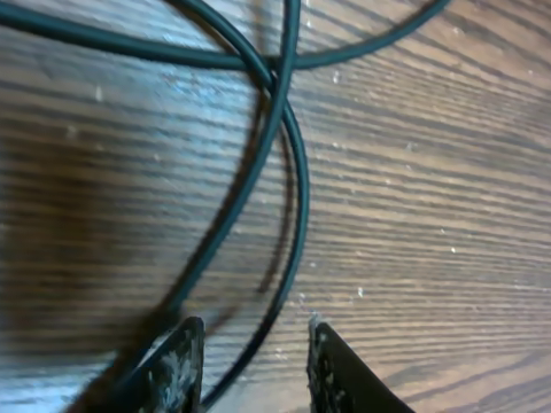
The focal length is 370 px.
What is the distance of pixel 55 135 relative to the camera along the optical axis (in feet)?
0.273

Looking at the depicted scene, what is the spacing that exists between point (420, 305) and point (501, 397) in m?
0.074

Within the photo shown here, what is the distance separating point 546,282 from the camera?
167 millimetres

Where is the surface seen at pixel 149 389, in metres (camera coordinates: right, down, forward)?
(-0.020, 0.029, 0.059)

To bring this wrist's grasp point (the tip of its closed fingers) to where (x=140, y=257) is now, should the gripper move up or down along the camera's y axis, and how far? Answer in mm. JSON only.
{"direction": "up", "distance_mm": 21}

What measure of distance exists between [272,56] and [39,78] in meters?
0.057

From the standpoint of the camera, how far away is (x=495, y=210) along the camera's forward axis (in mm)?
146

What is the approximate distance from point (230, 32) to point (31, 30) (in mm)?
44

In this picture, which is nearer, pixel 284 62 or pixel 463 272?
pixel 284 62

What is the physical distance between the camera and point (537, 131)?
14.9 centimetres

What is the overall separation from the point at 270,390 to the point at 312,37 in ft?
0.353

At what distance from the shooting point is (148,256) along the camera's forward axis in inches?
3.78

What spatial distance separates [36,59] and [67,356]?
2.81 inches

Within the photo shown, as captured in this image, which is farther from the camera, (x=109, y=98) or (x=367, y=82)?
(x=367, y=82)

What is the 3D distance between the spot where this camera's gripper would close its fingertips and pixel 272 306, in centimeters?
1.9

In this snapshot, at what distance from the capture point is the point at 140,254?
9.5cm

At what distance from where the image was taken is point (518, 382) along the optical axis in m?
0.171

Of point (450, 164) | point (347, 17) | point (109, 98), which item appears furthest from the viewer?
point (450, 164)

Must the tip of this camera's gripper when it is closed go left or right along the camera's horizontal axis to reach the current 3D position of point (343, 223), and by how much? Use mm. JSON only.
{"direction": "right", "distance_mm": 26}

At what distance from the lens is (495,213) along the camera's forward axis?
0.481ft

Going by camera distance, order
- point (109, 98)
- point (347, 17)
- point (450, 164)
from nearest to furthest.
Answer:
point (109, 98), point (347, 17), point (450, 164)

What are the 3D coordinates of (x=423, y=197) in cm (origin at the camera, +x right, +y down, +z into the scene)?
(5.1, -0.3, 13.1)

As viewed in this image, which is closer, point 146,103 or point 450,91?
point 146,103

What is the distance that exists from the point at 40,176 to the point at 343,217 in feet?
0.275

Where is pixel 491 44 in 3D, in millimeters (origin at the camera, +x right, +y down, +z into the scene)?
(75, -57, 132)

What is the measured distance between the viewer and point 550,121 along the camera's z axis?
151 mm

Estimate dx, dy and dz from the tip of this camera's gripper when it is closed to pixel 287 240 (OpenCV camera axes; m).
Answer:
(0.008, -0.024, 0.017)
